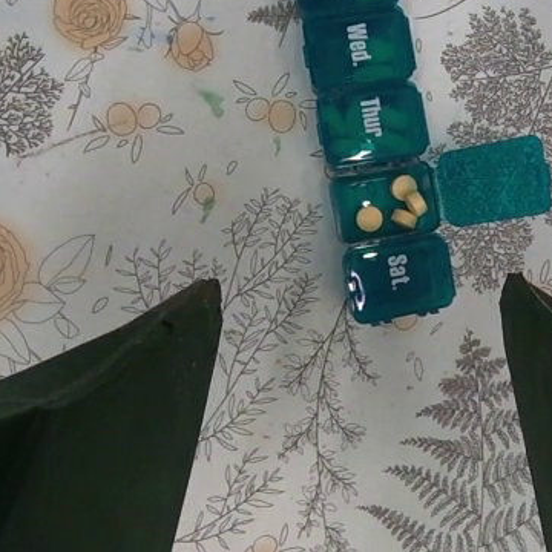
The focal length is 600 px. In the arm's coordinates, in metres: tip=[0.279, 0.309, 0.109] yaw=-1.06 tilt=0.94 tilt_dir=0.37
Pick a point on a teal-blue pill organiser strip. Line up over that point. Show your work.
Teal-blue pill organiser strip: at (358, 48)
Going straight down, the gripper lands at: (322, 276)
Error right in the picture: about 0.009 m
Error up in the picture: about 0.084 m
Picture right, in the arm's axes = (cos(yaw), sin(yaw)) = (cos(-1.06), sin(-1.06)) = (0.489, -0.872)
Picture up, in the arm's axes = (-sin(yaw), cos(yaw)) = (0.872, 0.489)
Move = error right * picture right + error up * picture up = 0.009 * (0.489, -0.872) + 0.084 * (0.872, 0.489) = (0.078, 0.033) m
Target = tip + move = (0.279, 0.309) + (0.078, 0.033) = (0.357, 0.342) m
Distance to move = sqrt(0.078^2 + 0.033^2) = 0.085 m
Already lined up (within 0.02 m)? 0.085 >= 0.02, so no
